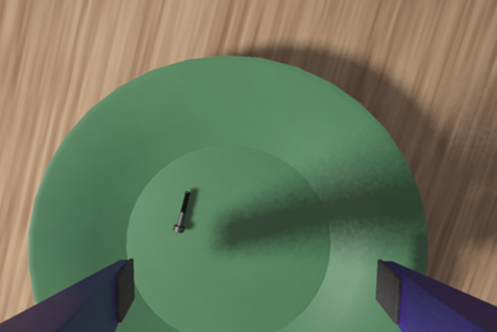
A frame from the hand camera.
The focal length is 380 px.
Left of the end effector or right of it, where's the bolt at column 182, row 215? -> left
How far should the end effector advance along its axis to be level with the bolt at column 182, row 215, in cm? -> approximately 2.9 cm
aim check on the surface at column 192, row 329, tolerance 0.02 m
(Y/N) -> N
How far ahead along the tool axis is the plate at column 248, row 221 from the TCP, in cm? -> approximately 3.3 cm
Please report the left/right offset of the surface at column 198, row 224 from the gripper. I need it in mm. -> left 27 mm
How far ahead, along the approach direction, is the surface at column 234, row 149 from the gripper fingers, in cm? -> approximately 3.4 cm
